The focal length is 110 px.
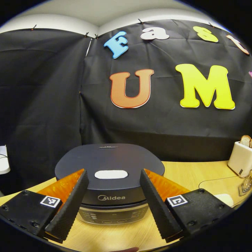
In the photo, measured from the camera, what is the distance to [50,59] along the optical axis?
20.50 inches

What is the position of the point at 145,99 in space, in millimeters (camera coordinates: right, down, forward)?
(104, -160, 580)

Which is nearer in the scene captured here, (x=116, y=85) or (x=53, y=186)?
(x=53, y=186)

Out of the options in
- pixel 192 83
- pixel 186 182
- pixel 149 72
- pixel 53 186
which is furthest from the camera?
pixel 149 72

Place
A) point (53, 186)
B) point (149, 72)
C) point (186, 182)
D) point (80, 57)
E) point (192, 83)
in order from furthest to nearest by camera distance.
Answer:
point (80, 57) > point (149, 72) > point (192, 83) > point (186, 182) > point (53, 186)

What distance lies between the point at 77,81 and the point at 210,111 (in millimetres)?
872

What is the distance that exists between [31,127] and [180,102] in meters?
0.864

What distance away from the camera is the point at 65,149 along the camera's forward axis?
2.197 ft

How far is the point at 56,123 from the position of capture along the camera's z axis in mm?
624

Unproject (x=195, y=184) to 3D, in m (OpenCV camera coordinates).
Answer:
(0.273, 0.246, 0.311)

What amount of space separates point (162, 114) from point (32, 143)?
794 millimetres

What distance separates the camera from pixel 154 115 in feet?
1.842

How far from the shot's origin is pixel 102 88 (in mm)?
685

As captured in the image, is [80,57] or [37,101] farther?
[80,57]

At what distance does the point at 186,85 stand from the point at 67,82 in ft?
2.467

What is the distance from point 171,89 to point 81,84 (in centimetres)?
61.7

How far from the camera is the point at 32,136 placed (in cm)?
51.1

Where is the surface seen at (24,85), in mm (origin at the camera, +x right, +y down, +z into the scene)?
(-612, -291, 435)

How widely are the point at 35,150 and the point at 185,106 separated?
0.917m

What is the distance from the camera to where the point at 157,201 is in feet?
0.251

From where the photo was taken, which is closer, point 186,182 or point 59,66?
point 186,182

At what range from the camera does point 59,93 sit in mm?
625

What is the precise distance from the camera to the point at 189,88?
0.476 m
